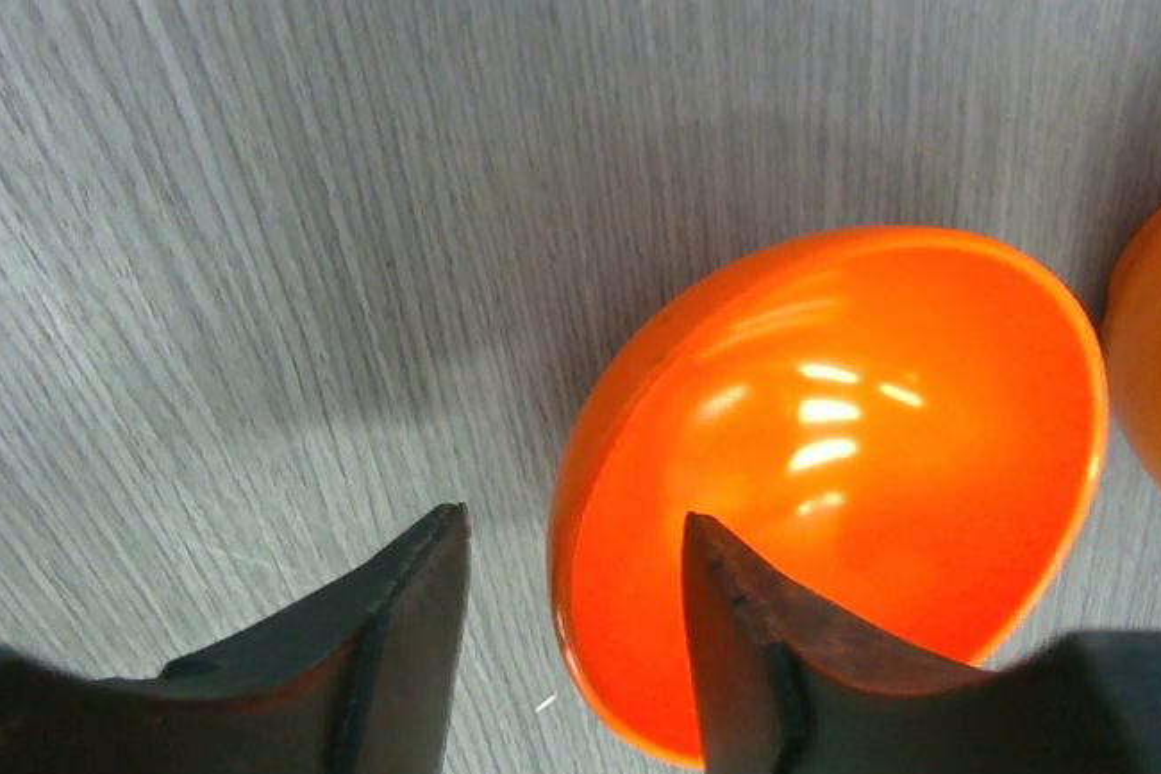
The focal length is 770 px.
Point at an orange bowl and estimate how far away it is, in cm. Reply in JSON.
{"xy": [849, 403], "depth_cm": 16.7}
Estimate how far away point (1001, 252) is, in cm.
12.3
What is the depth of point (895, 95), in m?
0.166
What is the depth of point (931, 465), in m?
0.169
